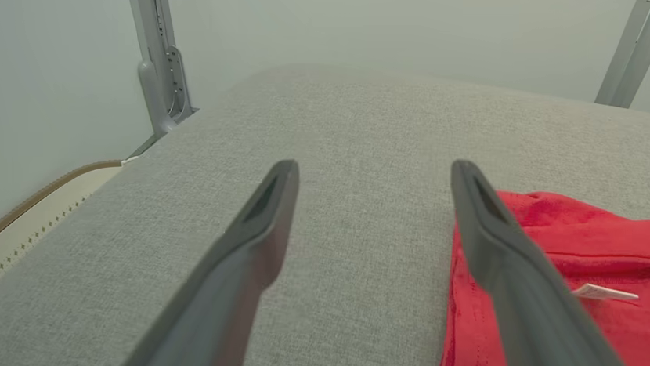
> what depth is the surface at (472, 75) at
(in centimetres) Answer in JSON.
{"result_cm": 76}
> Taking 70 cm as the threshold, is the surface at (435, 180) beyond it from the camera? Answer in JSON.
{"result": false}
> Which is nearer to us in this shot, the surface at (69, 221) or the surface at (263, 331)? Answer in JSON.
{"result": "surface at (263, 331)"}
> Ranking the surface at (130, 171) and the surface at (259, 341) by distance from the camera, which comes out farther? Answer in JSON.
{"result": "surface at (130, 171)"}
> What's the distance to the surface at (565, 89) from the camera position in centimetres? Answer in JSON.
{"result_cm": 73}
